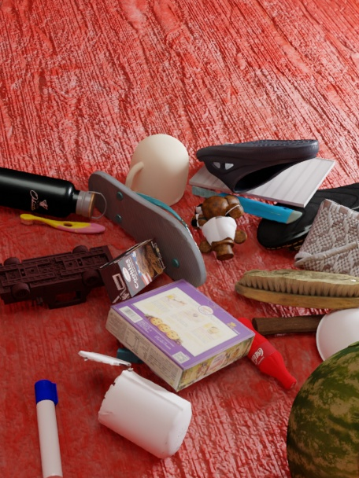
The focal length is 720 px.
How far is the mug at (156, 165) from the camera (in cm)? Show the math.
Edges: (172, 136), (147, 195)
Actual size: about 10.7 cm
Apparent size = sqrt((172 - 147)^2 + (195 - 136)^2) = 64 px
Depth = focal length * actual size / apparent size = 720 * 10.7 / 64 = 120.4 cm
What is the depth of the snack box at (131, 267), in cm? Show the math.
Edges: (104, 286), (161, 256)
Actual size: about 9.1 cm
Apparent size = sqrt((161 - 104)^2 + (286 - 256)^2) = 64 px
Depth = focal length * actual size / apparent size = 720 * 9.1 / 64 = 102.4 cm
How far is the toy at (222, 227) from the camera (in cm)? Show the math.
Edges: (219, 195), (219, 260)
Actual size: about 10.3 cm
Apparent size = 260 - 195 = 65 px
Depth = focal length * actual size / apparent size = 720 * 10.3 / 65 = 114.1 cm
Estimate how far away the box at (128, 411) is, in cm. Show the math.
Edges: (78, 353), (191, 420)
Actual size: about 16.3 cm
Apparent size = sqrt((191 - 78)^2 + (420 - 353)^2) = 131 px
Depth = focal length * actual size / apparent size = 720 * 16.3 / 131 = 89.6 cm
